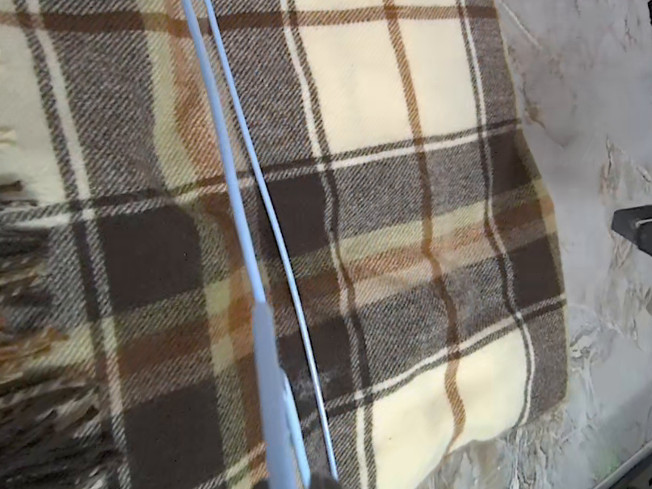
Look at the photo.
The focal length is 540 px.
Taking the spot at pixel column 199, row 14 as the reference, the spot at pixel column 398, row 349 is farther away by 6.6 cm.
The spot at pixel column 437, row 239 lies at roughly 36.1 cm from the camera.
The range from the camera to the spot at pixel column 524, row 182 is 42.1 cm.
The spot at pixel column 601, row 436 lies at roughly 54.0 cm from the camera.
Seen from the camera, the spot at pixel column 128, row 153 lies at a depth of 23.4 cm.
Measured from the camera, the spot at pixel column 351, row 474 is 31.4 cm away.
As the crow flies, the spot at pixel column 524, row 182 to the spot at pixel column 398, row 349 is 17.5 cm.
